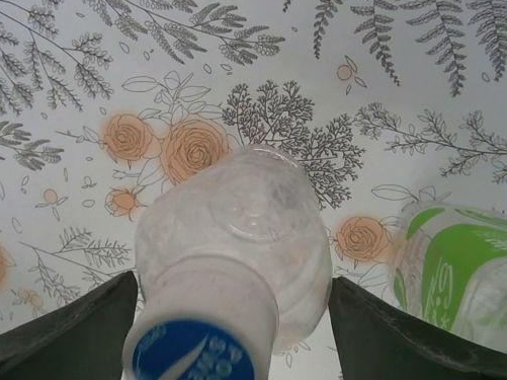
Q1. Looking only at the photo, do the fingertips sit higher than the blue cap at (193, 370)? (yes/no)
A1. yes

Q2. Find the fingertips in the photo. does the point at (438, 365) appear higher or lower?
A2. lower

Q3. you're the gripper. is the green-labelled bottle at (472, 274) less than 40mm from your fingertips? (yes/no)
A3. no

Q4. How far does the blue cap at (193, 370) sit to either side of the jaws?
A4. 6mm to the left

